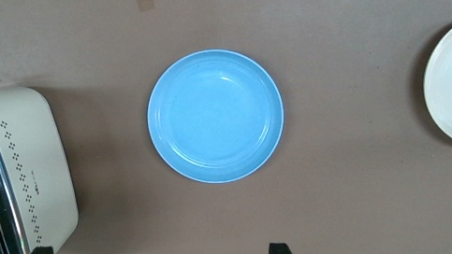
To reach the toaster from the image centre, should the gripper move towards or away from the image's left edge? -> towards
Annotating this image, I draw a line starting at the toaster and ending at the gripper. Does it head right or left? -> right
